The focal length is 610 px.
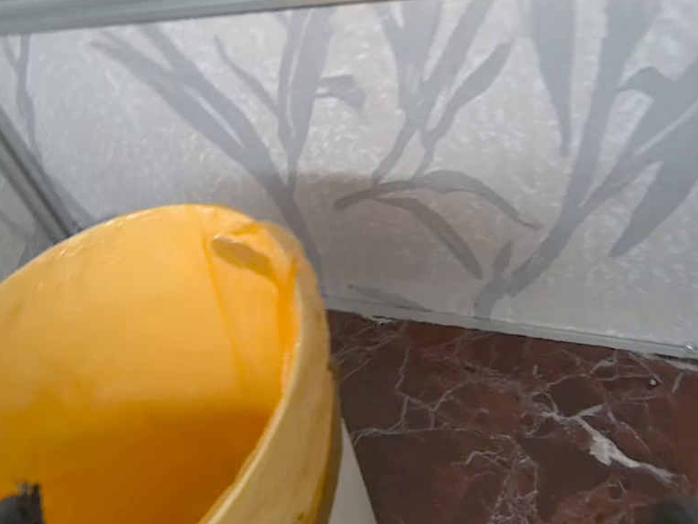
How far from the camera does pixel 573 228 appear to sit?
0.575 metres

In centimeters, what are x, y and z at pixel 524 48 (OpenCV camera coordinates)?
(13.6, -15.7, 46.4)

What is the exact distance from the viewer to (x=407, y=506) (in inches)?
22.69

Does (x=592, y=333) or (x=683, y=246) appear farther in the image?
(x=592, y=333)

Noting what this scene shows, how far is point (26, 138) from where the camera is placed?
0.782 meters

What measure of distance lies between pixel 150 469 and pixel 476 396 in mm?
307

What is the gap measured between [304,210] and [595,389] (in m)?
0.339

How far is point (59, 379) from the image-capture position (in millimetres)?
476

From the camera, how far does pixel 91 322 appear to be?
48.2cm

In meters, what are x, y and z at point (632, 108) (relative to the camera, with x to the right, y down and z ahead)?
(0.220, -0.114, 0.471)

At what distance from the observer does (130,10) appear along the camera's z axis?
20.37 inches

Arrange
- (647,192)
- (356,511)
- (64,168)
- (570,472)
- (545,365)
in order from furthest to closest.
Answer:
(64,168) > (545,365) > (570,472) > (647,192) > (356,511)

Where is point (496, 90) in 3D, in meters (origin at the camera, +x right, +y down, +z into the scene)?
(0.122, -0.135, 0.500)

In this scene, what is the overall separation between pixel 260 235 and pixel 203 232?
0.207 ft

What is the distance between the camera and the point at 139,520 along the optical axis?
21.27 inches

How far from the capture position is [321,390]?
0.353m

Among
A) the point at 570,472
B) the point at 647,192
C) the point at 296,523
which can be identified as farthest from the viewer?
the point at 570,472

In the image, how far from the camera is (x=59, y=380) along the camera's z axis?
1.563 ft

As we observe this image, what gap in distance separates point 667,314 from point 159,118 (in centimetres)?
55.5

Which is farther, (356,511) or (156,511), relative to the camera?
(156,511)

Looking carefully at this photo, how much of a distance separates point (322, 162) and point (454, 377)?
245 mm

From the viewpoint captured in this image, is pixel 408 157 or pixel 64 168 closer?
pixel 408 157

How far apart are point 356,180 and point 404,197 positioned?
53mm
